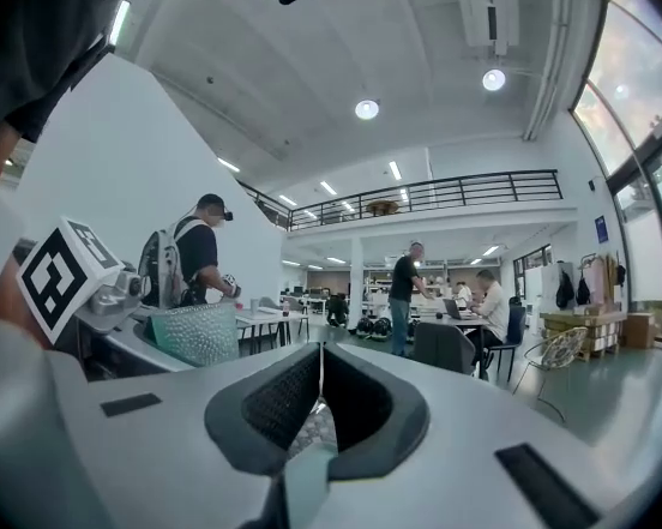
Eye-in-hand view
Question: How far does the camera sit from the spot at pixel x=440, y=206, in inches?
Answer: Approx. 146.8 in.

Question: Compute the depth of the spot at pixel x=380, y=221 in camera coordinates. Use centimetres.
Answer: Approx. 407.9 cm.

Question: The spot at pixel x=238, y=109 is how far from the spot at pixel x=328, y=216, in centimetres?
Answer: Approx. 393.5 cm.

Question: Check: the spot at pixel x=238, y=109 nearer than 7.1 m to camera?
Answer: Yep.

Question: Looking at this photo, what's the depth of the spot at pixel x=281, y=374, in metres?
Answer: Approx. 0.070 m.

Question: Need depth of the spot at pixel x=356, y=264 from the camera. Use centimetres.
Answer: Approx. 406.3 cm.

